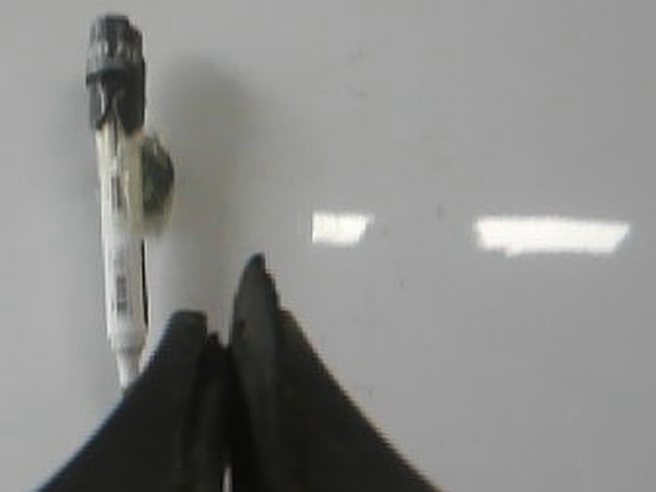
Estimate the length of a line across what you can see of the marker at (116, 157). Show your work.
Physical size ≈ 12.5 cm
Endpoints: (115, 16), (118, 369)
Size in pixels = sqrt((118 - 115)^2 + (369 - 16)^2) = 353 px
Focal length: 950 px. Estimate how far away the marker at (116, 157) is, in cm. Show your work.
Depth = focal length * physical size / size in pixels = 950 * 12.5 / 353 = 33.6 cm
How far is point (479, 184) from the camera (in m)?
0.360
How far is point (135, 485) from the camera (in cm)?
7.6
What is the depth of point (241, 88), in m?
0.367
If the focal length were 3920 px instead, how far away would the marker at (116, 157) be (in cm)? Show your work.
Depth = focal length * physical size / size in pixels = 3920 * 12.5 / 353 = 138.8 cm
